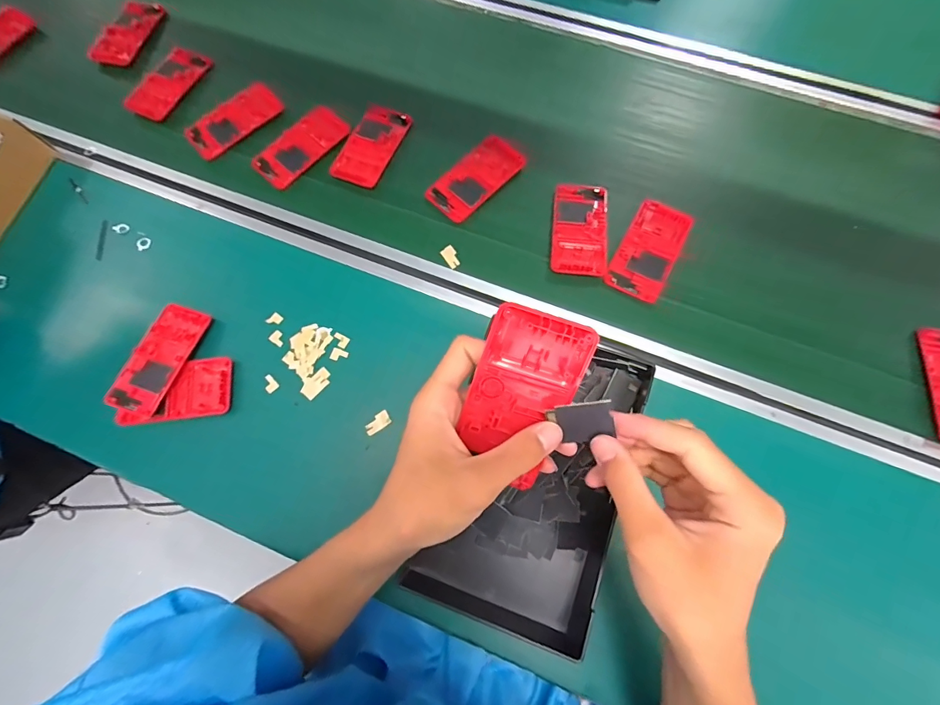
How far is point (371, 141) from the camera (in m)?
0.522
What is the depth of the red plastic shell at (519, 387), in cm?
26.0
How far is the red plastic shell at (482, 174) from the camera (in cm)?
51.6
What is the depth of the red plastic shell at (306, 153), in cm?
53.2
